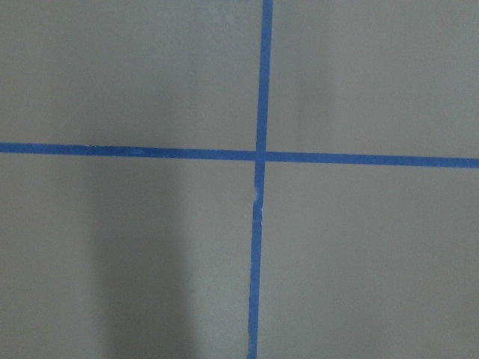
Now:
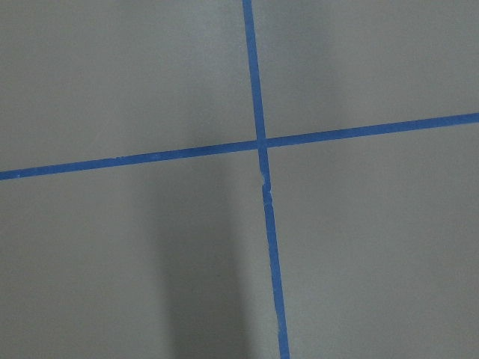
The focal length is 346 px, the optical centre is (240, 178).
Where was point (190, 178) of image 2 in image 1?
[175, 182]
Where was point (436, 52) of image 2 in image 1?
[454, 89]
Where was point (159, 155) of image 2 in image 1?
[141, 150]
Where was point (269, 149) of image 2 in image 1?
[267, 162]
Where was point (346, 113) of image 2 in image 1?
[353, 137]
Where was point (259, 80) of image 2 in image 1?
[267, 84]
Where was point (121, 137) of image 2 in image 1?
[99, 122]
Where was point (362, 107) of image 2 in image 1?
[371, 133]
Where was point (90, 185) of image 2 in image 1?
[54, 173]
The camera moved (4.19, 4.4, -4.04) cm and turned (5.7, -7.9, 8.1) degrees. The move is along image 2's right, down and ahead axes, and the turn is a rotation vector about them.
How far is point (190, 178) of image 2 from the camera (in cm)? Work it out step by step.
Match in image 1: (175, 182)
Lens distortion: small
With the camera's turn undone = (175, 182) rotated by (-5.7, 7.9, -8.1) degrees = (227, 222)
Disparity in y = 222 - 178 = 44 px
Pixels from centre = 222 - 178 = 44 px
Depth = (focal length × move down - pixels from centre × move ahead) / disparity = (346 × 4.4 - 44 × (-4.04)) / 44 = (1522.4 - (-177.76)) / 44 = 1700.16 / 44 = 38.6 cm
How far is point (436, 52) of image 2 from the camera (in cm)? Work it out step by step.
Match in image 1: (454, 89)
Lens distortion: small
With the camera's turn undone = (454, 89) rotated by (-5.7, 7.9, -8.1) degrees = (505, 83)
Disparity in x = 505 - 436 = 69 px
Pixels from centre = 505 - 240 = 265 px
Depth = (focal length × move right - pixels from centre × move ahead) / disparity = (346 × 4.19 - 265 × (-4.04)) / 69 = (1449.74 - (-1070.6)) / 69 = 2520.34 / 69 = 36.5 cm
